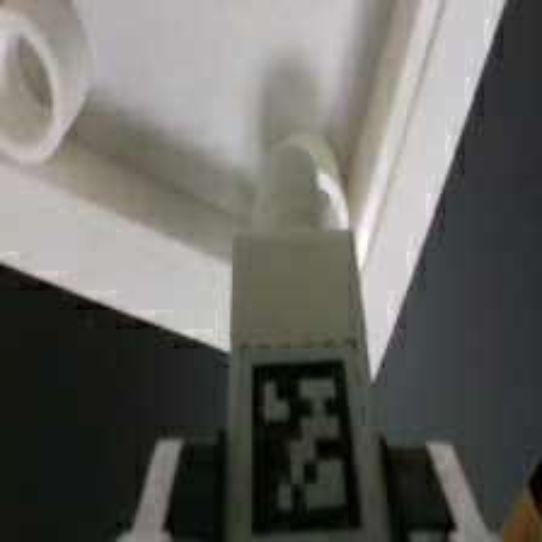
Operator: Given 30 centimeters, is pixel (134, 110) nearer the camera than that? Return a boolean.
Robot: True
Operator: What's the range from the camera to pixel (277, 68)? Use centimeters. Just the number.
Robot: 16.4
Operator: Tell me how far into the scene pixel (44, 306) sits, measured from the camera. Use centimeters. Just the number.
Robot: 19.8
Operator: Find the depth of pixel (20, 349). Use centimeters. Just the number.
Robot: 20.5
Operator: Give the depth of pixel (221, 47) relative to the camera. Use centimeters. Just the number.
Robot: 16.0
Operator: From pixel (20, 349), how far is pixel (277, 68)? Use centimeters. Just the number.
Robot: 16.1
